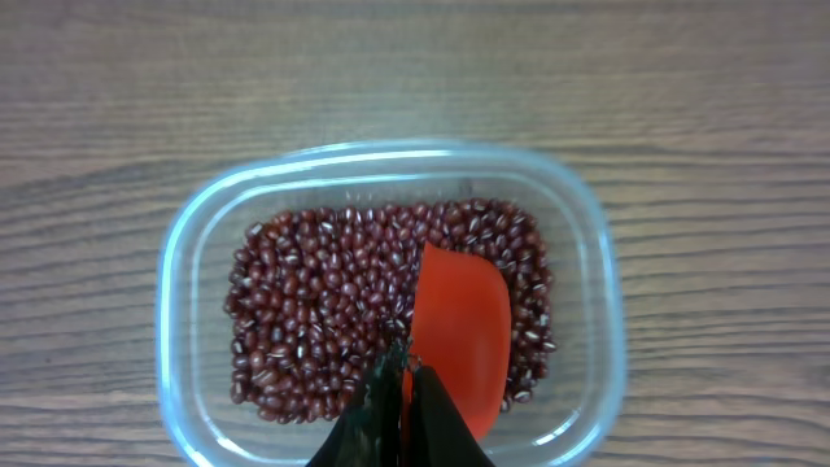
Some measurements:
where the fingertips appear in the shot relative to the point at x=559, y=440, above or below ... above
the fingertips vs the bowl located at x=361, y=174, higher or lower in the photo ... lower
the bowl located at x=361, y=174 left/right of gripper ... left
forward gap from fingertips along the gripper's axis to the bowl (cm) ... 8
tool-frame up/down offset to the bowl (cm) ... up by 3
